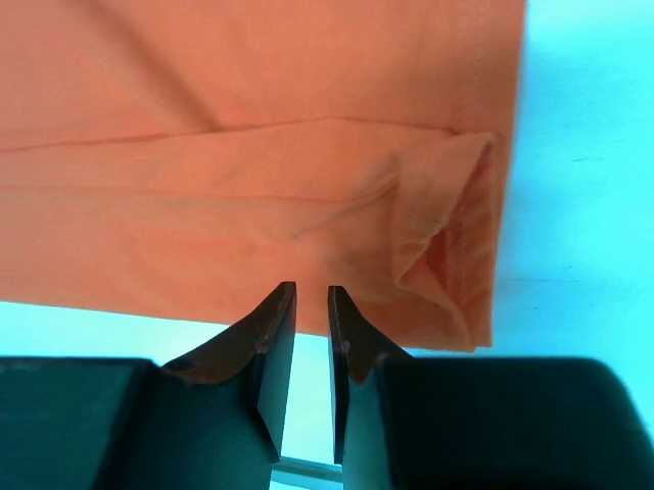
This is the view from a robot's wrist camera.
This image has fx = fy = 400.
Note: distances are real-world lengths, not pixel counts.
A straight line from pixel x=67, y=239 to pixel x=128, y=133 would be 0.09 metres long.
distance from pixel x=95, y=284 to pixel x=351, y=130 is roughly 0.18 metres
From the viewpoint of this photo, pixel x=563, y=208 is 0.14 metres away.
